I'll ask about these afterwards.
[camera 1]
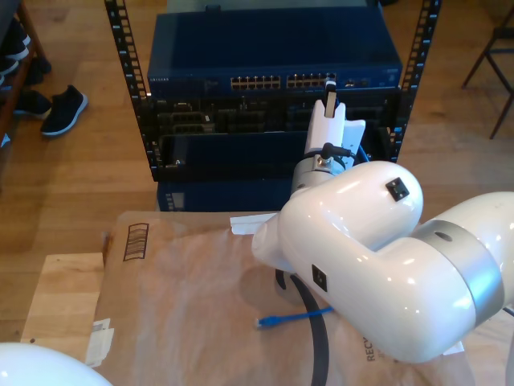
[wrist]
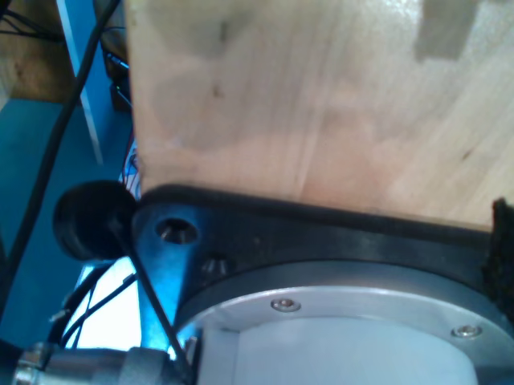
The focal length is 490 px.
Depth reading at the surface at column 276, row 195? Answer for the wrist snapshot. Close to 0.130 metres.
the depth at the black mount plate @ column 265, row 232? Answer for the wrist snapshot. About 0.135 metres.
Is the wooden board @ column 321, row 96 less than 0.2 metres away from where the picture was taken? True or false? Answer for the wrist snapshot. true
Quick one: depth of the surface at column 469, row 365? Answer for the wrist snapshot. Estimated at 0.152 metres.
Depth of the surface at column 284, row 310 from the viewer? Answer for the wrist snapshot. It's roughly 0.143 metres from the lens.
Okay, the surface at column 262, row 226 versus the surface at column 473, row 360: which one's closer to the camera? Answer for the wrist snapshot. The surface at column 262, row 226 is closer to the camera.
